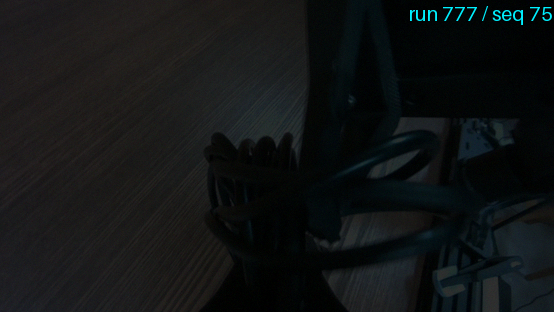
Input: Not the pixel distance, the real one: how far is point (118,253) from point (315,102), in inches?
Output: 8.1 inches
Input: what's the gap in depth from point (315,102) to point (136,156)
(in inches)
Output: 6.7 inches
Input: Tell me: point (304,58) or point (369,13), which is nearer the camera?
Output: point (369,13)
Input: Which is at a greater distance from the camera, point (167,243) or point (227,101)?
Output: point (227,101)
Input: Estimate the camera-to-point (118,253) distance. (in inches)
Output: 8.1 inches
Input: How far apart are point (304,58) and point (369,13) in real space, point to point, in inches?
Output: 12.2 inches
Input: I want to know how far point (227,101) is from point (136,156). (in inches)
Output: 4.2 inches
